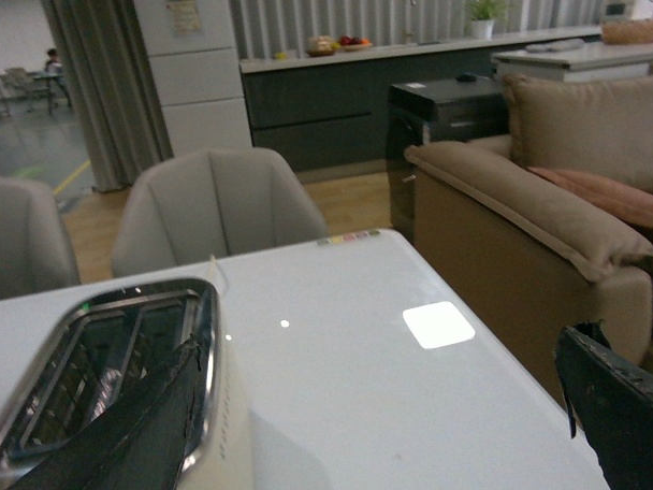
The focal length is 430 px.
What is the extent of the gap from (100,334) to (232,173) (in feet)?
2.248

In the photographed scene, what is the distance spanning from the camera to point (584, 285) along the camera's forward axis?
3.297ft

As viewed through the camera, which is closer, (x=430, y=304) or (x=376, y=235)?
(x=430, y=304)

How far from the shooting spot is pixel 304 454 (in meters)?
0.467

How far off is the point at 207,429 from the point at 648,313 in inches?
44.80

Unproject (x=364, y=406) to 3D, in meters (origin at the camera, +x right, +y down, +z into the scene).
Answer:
(0.046, 0.196, 0.517)

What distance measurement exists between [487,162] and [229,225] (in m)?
0.939

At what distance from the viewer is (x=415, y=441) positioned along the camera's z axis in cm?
47.1

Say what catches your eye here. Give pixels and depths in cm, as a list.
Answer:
- brown sofa (540, 198): 119.9 cm
- toaster (120, 382): 31.9 cm

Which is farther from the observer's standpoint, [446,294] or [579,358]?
[446,294]

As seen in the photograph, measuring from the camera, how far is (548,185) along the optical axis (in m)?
1.265

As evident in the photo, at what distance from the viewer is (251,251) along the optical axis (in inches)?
41.78

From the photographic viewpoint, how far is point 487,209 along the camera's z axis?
4.532 feet

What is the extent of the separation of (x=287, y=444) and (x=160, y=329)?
0.196 m

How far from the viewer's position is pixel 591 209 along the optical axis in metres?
1.103

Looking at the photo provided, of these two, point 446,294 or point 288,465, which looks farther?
point 446,294

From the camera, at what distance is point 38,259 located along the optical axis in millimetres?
906

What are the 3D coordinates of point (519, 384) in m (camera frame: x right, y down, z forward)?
(0.239, 0.173, 0.527)
